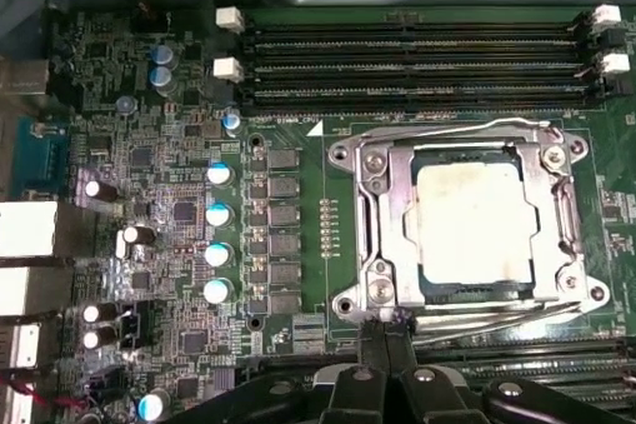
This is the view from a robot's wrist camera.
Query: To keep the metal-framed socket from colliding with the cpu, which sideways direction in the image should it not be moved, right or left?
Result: right
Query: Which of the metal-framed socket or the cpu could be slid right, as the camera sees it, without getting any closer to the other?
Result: the cpu
